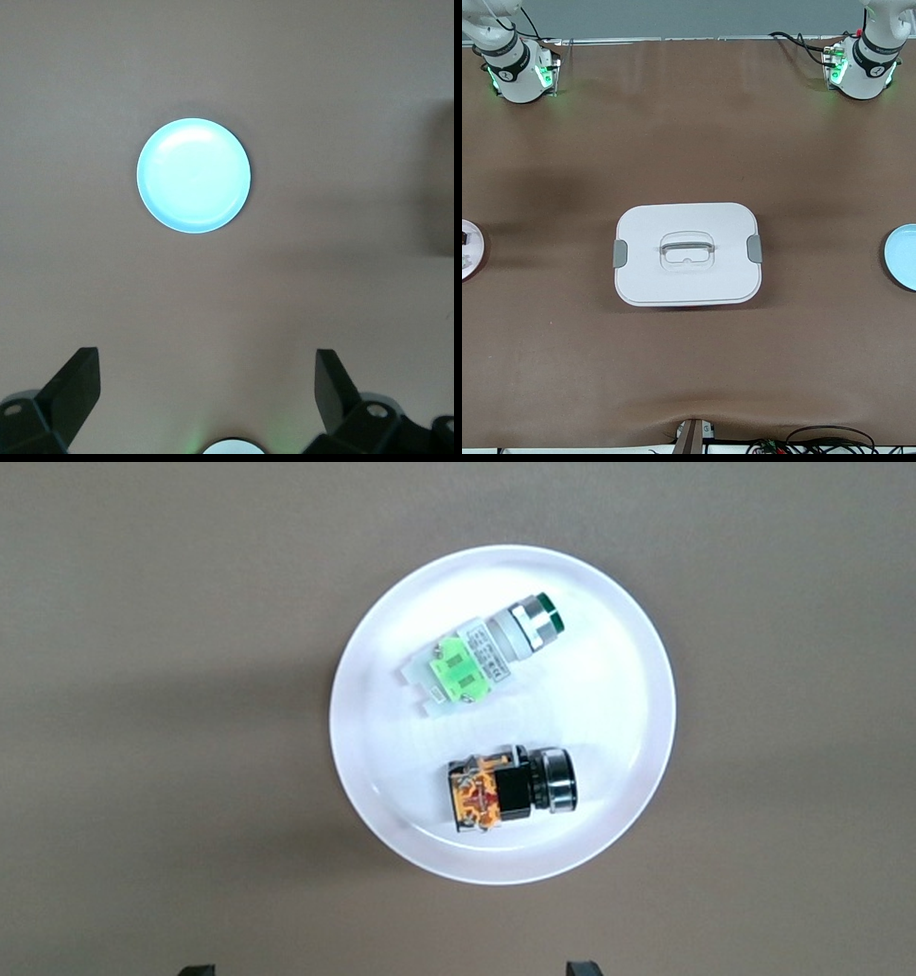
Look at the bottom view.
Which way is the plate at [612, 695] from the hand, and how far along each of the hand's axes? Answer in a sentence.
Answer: To land the fingertips on the plate at [612, 695], translate the gripper 11.3 cm to the right, 7.5 cm up and 17.2 cm forward.
